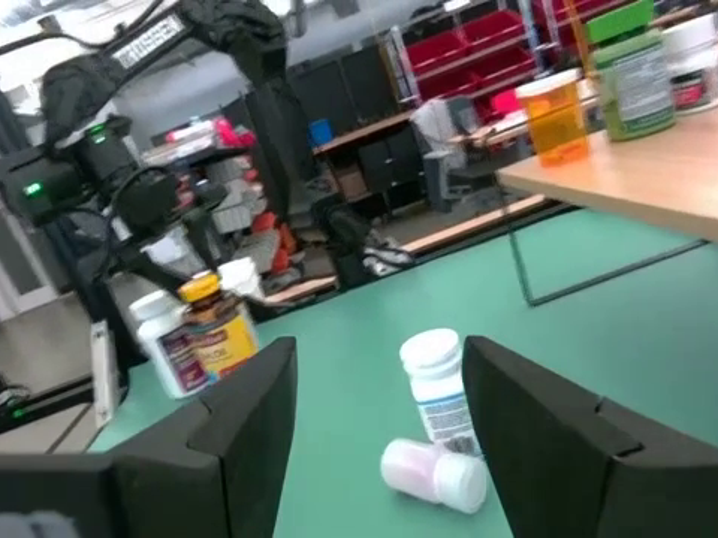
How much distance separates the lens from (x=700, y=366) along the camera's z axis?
0.346 m

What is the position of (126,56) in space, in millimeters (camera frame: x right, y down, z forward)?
(-263, -241, 529)

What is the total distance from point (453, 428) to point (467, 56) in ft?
13.016

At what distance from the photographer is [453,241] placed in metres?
0.769

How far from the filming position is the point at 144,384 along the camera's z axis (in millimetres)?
651

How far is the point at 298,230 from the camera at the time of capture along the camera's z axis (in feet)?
2.253

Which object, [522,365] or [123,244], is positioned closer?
[522,365]

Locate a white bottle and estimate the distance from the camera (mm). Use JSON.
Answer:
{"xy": [157, 347], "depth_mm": 559}

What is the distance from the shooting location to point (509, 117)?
8.717 feet

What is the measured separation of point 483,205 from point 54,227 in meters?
2.964

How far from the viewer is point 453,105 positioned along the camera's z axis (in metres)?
3.360

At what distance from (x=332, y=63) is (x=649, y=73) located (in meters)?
3.658

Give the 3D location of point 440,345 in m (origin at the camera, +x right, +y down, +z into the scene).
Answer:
(0.053, 0.051, 0.322)

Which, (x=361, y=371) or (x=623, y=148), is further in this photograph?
(x=361, y=371)

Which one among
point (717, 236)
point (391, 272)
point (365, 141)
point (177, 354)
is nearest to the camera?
point (717, 236)

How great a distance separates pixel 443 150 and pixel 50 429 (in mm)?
3157

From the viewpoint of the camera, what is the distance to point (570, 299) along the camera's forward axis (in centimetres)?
49.4

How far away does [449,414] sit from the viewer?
315 millimetres
